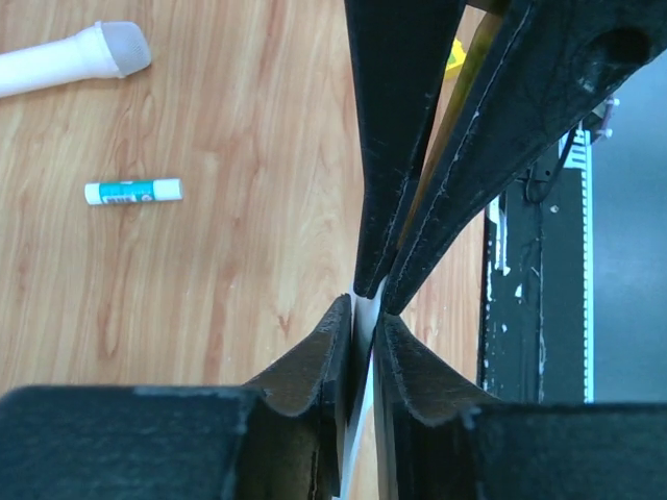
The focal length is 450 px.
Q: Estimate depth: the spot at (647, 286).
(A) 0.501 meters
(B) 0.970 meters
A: A
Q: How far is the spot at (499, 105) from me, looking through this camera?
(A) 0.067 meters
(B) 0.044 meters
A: A
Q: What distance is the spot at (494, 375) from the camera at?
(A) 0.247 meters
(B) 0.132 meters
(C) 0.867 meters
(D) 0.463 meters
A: D
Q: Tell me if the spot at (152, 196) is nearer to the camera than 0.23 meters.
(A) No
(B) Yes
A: A
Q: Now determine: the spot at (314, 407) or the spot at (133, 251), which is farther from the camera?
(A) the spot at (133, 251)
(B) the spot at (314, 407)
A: A
